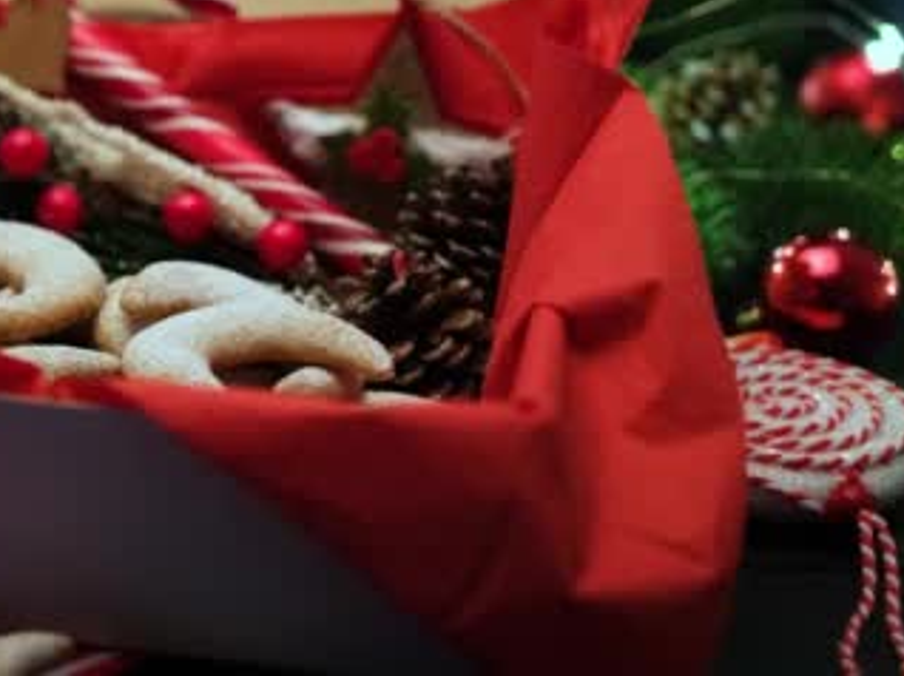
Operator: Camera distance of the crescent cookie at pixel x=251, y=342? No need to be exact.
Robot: 629 mm
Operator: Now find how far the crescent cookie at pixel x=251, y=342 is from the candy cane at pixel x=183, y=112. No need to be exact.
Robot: 152 mm
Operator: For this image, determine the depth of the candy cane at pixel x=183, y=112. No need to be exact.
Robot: 769 mm
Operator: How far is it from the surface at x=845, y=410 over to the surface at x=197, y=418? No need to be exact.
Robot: 204 mm
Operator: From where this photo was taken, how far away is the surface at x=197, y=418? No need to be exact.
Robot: 558 mm
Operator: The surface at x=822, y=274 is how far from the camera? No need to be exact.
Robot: 722 mm
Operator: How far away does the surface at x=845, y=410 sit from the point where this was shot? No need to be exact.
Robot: 675 mm
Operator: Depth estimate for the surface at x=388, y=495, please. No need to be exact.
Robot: 554 mm
